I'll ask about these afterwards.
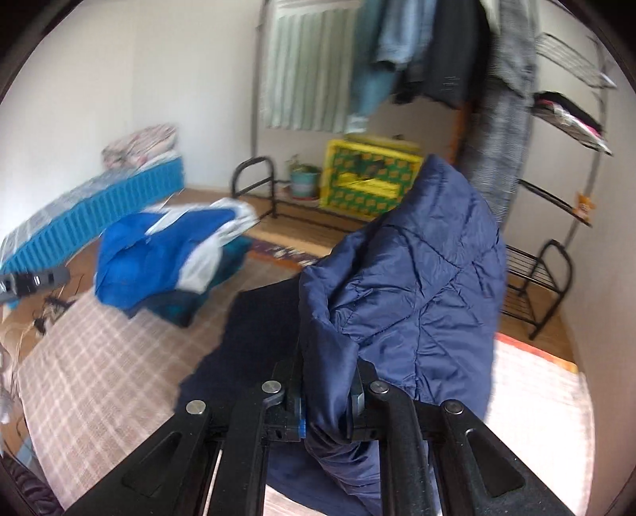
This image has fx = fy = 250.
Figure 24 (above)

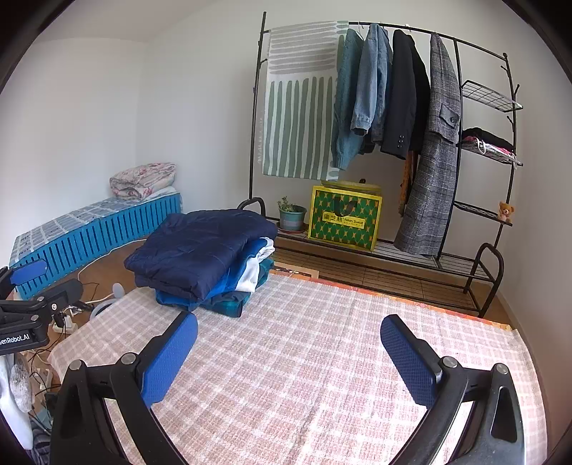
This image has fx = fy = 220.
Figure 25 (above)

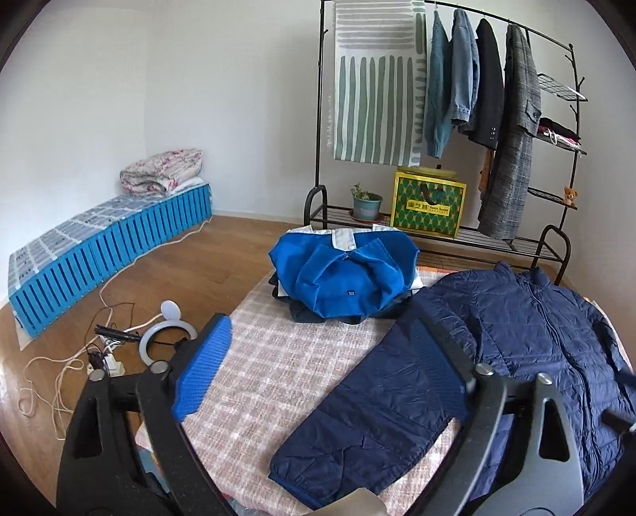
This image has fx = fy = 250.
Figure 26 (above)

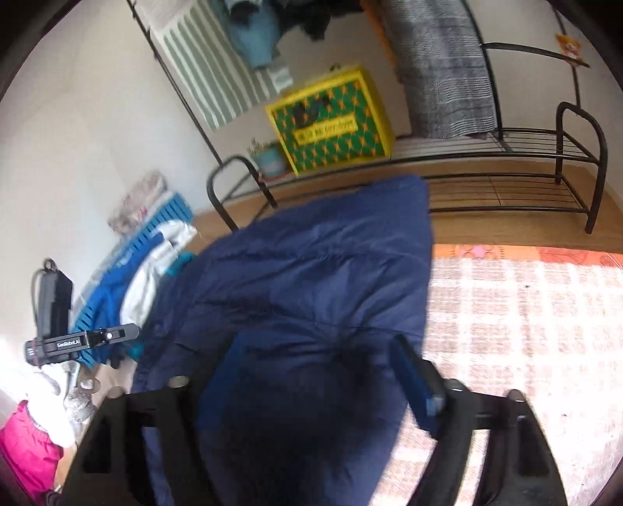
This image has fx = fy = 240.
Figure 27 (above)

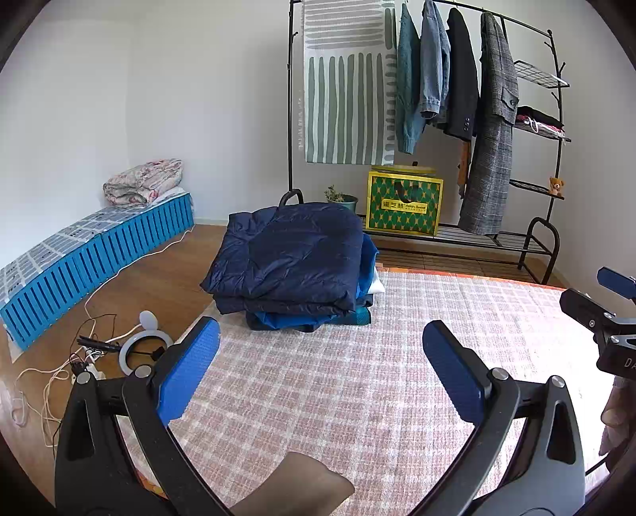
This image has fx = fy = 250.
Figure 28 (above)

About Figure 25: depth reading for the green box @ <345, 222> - 39.5 inches
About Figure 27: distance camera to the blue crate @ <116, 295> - 11.4 inches
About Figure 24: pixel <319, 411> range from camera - 3.0 inches
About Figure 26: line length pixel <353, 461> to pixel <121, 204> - 83.7 inches
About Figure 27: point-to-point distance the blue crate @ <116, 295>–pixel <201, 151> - 57.6 inches
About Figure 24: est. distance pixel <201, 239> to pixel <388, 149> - 26.7 inches
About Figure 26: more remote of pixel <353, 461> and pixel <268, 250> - pixel <268, 250>
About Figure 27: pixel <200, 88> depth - 25.6 inches
